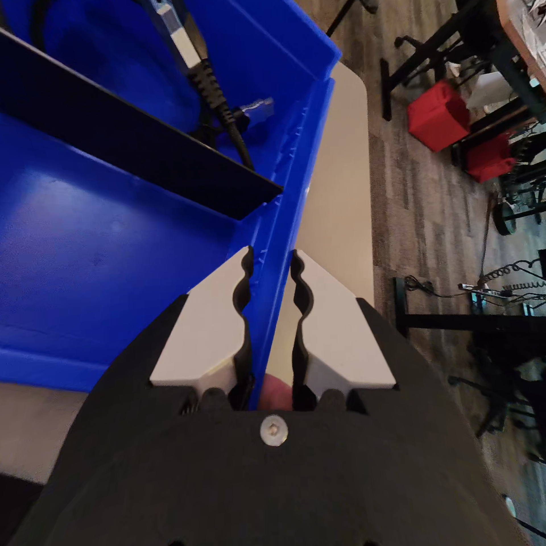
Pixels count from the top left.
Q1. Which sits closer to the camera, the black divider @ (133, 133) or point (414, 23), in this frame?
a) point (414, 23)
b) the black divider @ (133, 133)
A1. b

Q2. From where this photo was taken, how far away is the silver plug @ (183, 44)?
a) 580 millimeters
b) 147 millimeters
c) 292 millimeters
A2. b

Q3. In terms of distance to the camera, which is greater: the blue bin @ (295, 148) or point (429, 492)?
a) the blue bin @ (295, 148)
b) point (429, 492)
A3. a

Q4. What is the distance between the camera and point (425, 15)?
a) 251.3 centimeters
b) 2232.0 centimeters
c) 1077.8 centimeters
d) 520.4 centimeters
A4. a

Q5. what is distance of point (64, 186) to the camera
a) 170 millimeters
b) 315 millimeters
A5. a

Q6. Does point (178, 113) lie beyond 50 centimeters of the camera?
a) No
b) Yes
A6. a

